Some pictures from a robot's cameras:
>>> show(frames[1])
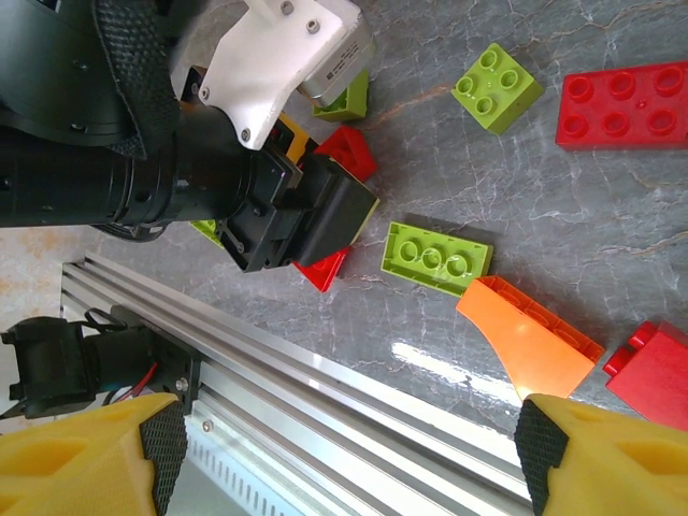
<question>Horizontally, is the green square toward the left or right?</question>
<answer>right</answer>
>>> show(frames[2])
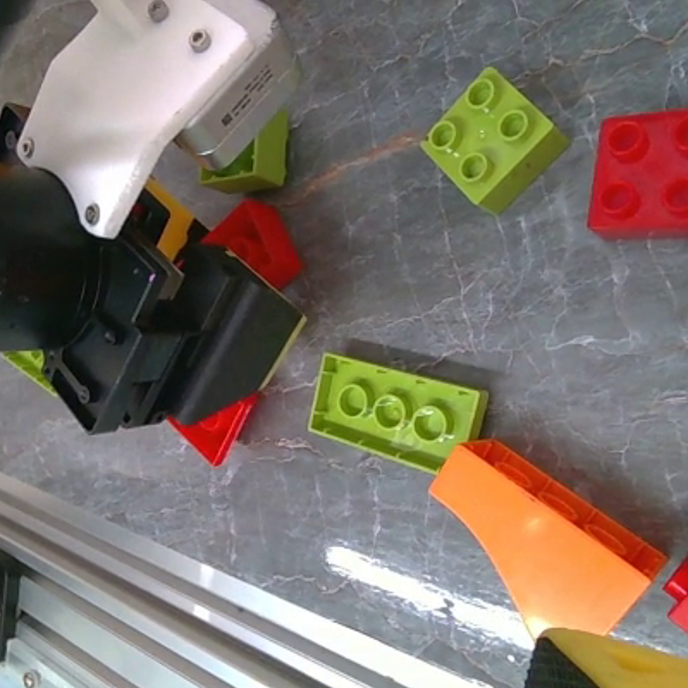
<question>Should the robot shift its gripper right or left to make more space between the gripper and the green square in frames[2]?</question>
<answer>left</answer>
